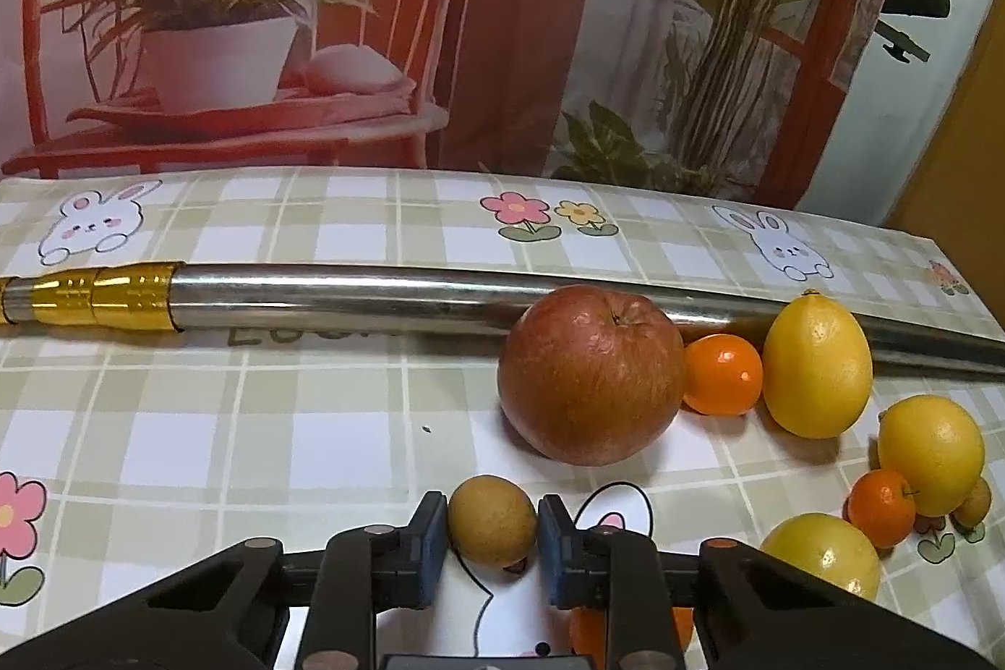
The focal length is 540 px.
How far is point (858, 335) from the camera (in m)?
0.18
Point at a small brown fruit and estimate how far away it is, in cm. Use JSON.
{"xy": [492, 520], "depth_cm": 13.7}
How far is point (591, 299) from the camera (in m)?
0.16
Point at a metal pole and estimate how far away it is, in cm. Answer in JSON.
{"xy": [355, 300], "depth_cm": 19.4}
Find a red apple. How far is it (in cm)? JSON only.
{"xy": [591, 374], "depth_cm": 15.4}
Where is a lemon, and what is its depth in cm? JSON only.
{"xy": [817, 374], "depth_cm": 18.3}
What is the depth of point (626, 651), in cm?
6.3
